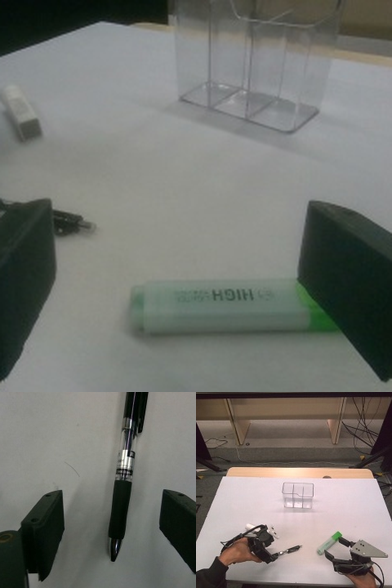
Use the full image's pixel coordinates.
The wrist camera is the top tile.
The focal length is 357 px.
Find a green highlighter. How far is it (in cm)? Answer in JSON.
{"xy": [224, 308], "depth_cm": 16.2}
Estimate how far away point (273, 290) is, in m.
0.167
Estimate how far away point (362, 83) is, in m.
0.361
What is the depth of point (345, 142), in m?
0.281
